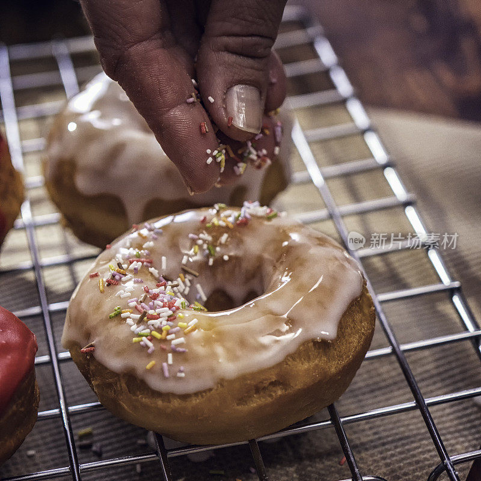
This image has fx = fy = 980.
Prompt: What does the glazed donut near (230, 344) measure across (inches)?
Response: The estimated width of the glazed donut near (230, 344) is 4 in.

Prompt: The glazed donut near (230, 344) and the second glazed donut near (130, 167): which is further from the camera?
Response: In this photo, of the glazed donut near (230, 344) and the second glazed donut near (130, 167), the more distant one is the second glazed donut.

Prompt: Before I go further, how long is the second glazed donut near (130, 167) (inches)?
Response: Measured along its longest side, the second glazed donut near (130, 167) is about 3 in.

